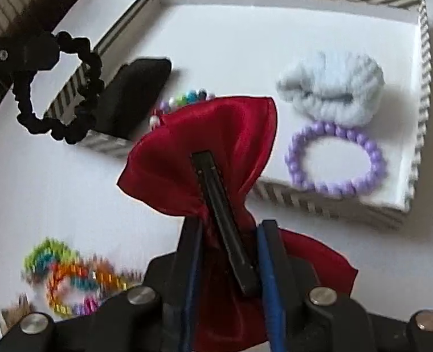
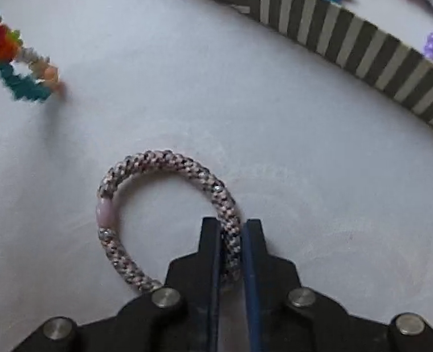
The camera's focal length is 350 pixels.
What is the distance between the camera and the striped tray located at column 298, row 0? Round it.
Roughly 0.13 m
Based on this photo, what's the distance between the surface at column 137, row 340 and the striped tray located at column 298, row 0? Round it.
Roughly 0.14 m
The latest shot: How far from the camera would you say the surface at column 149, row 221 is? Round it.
Roughly 0.14 m
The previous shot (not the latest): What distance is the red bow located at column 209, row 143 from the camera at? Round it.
Roughly 0.13 m
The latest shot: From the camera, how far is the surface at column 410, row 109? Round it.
Roughly 0.15 m
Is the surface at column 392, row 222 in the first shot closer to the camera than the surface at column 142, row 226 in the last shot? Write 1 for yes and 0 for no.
0
